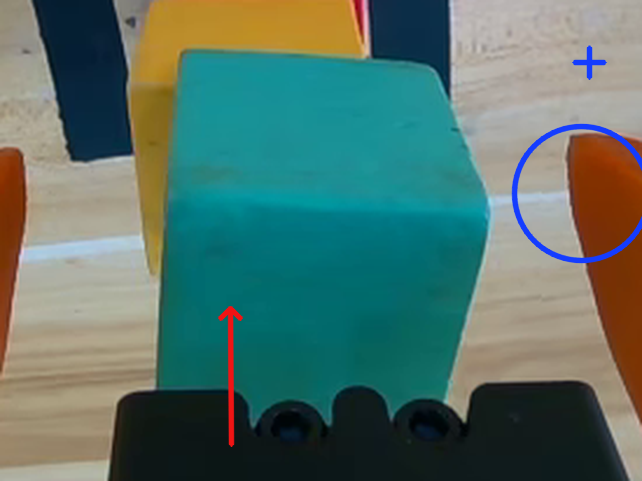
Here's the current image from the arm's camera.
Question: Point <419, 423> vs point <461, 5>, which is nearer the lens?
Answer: Point <419, 423> is in front.

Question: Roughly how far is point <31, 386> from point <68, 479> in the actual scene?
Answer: roughly 4.5 cm

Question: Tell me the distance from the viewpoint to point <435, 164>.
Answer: Depth: 11.7 cm.

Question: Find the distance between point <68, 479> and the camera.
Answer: Roughly 32.0 cm from the viewpoint.

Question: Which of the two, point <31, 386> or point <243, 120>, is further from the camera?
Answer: I think point <31, 386>.

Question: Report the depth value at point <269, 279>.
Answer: Looks like 11.6 cm.

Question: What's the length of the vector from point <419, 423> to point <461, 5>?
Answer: Around 16.0 cm.

